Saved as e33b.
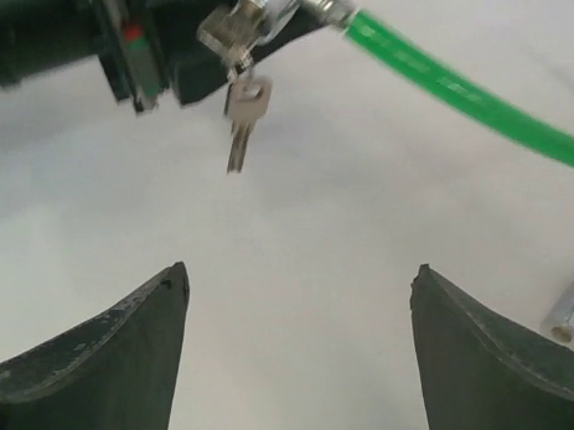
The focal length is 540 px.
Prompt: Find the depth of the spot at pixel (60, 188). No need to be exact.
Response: The z-distance from the camera to the spot at pixel (60, 188) is 39 cm.

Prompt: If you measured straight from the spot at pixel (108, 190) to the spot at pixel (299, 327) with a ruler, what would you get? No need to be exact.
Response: A straight line from the spot at pixel (108, 190) to the spot at pixel (299, 327) would be 17 cm long.

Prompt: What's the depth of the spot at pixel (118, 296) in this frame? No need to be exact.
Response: The spot at pixel (118, 296) appears at a camera distance of 34 cm.

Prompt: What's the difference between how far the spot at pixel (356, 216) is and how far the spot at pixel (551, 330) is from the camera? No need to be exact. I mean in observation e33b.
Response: Along the viewing axis, the spot at pixel (356, 216) lies beyond the spot at pixel (551, 330) by 5 cm.

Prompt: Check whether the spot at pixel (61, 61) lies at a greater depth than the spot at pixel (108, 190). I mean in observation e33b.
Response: no

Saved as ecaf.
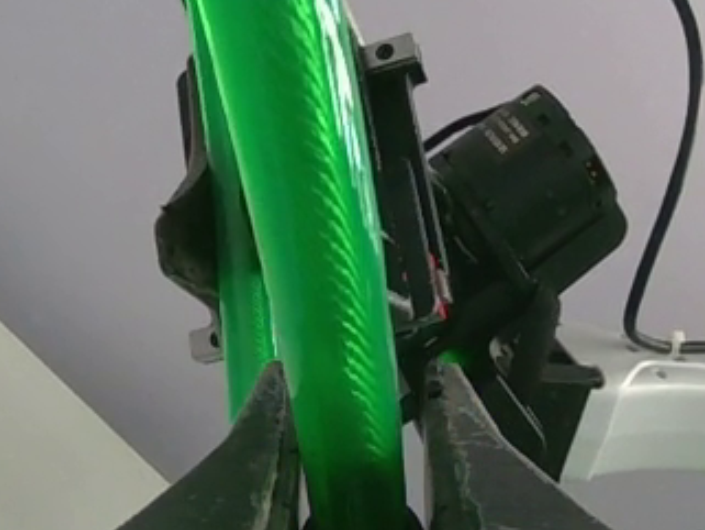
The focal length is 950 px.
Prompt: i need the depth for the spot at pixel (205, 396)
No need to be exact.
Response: In camera coordinates, the spot at pixel (205, 396) has a depth of 83 cm.

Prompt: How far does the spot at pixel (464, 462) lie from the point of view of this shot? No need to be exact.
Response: The spot at pixel (464, 462) appears at a camera distance of 10 cm.

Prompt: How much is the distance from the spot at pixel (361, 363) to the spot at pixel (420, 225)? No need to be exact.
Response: The actual distance between the spot at pixel (361, 363) and the spot at pixel (420, 225) is close to 18 cm.

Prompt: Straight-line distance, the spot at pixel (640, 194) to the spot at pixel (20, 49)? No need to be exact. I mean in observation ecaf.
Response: Going straight from the spot at pixel (640, 194) to the spot at pixel (20, 49) covers 53 cm.

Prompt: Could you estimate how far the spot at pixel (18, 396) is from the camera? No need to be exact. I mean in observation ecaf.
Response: The spot at pixel (18, 396) is at a depth of 71 cm.

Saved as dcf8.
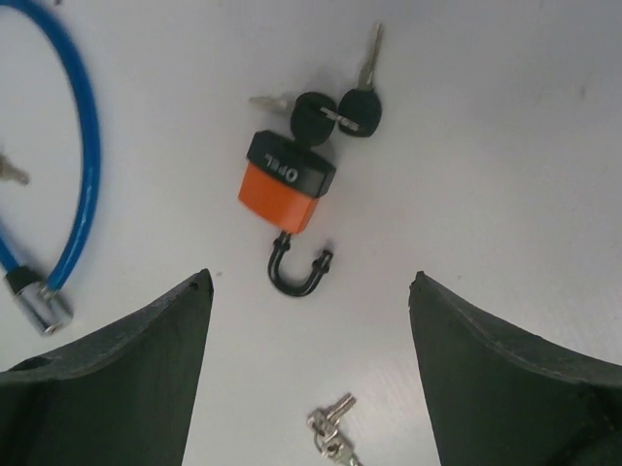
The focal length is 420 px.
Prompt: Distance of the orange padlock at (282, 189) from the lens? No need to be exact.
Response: The orange padlock at (282, 189) appears at a camera distance of 22 cm.

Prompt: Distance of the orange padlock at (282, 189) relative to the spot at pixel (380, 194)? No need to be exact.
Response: Taking depth into account, the spot at pixel (380, 194) and the orange padlock at (282, 189) are 5 cm apart.

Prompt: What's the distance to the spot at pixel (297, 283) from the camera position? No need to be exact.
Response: The distance between the lens and the spot at pixel (297, 283) is 25 cm.

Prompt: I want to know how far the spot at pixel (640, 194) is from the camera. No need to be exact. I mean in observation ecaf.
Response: Along the camera's viewing axis, the spot at pixel (640, 194) is 78 cm out.

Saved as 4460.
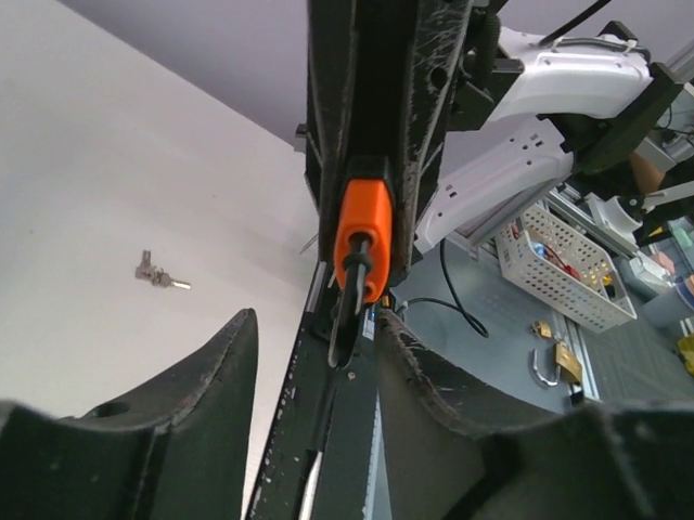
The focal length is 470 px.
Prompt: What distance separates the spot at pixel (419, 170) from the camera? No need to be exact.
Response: Along the camera's viewing axis, the spot at pixel (419, 170) is 19 cm out.

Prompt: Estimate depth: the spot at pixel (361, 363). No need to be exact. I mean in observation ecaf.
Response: The spot at pixel (361, 363) has a depth from the camera of 10 cm.

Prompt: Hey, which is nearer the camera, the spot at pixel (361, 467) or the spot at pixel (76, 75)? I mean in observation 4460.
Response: In the depth comparison of the spot at pixel (361, 467) and the spot at pixel (76, 75), the closer one is the spot at pixel (361, 467).

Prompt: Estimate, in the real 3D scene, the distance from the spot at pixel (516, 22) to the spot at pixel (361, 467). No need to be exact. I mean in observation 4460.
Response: Going straight from the spot at pixel (516, 22) to the spot at pixel (361, 467) covers 65 cm.

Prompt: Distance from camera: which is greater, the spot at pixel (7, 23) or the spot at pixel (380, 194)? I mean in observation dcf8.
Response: Of the pair the spot at pixel (7, 23) and the spot at pixel (380, 194), the one farther out is the spot at pixel (7, 23).

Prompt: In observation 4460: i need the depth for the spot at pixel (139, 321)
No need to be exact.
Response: The distance from the camera to the spot at pixel (139, 321) comes out to 47 cm.

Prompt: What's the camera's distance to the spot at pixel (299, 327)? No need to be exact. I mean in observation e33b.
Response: The spot at pixel (299, 327) is at a depth of 33 cm.

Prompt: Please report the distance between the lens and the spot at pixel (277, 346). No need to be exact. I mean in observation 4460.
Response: Judging by eye, the spot at pixel (277, 346) is 55 cm from the camera.

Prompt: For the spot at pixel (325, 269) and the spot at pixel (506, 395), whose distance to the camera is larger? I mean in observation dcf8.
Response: Of the spot at pixel (325, 269) and the spot at pixel (506, 395), the more remote from the camera is the spot at pixel (325, 269).

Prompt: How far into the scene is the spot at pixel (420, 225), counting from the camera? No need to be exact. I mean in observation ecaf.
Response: In camera coordinates, the spot at pixel (420, 225) has a depth of 28 cm.

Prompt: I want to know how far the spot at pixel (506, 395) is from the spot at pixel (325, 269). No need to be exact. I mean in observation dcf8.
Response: A straight line from the spot at pixel (506, 395) to the spot at pixel (325, 269) would be 17 cm long.

